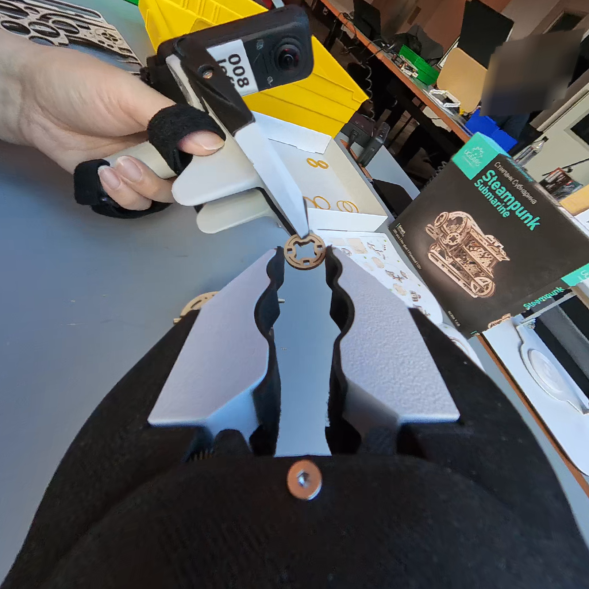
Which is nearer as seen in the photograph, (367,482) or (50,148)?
(367,482)

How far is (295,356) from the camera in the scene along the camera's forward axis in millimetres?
250

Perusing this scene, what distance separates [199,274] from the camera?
0.251 metres

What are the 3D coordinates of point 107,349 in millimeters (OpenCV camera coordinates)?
(-114, 32, 191)

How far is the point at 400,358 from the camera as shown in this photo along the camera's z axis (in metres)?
0.077

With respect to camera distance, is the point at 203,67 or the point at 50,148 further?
the point at 50,148

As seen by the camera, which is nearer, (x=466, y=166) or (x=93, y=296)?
(x=93, y=296)

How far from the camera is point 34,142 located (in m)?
0.185

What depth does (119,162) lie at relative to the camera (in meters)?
0.176

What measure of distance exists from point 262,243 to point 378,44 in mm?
2424

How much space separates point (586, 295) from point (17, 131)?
20.61 inches

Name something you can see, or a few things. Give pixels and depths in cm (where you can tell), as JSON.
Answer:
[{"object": "small flat wooden ring", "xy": [305, 266]}, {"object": "black kit box", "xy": [490, 239], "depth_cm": 33.5}, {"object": "white box", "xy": [338, 183], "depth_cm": 46.2}, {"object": "grey table", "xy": [35, 304], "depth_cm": 18.6}, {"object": "punched wooden sheet", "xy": [35, 15], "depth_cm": 32.0}]

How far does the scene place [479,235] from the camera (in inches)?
13.57

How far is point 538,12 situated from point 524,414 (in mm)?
5415

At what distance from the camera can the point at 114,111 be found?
6.54 inches

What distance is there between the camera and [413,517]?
0.047 metres

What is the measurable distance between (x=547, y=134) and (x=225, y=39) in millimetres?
4625

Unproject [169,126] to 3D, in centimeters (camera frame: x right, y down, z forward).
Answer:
(-6.4, -8.8, 14.9)
